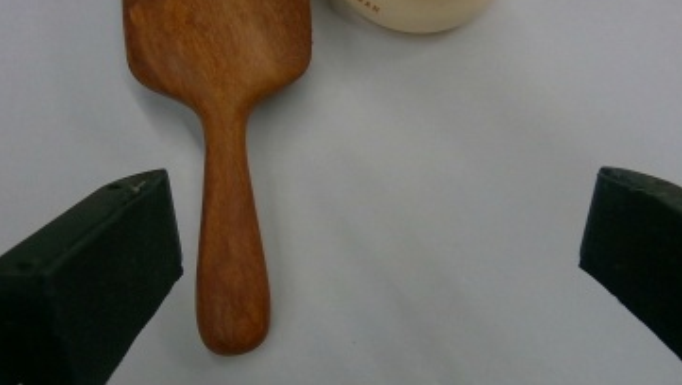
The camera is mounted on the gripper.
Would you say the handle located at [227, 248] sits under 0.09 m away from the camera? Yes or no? No
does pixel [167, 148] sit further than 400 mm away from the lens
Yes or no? No
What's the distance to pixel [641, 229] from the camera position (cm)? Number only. 7.3
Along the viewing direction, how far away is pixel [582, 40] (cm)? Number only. 23.9
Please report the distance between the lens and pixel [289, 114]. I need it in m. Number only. 0.211
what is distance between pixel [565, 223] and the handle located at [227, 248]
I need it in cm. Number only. 16.5
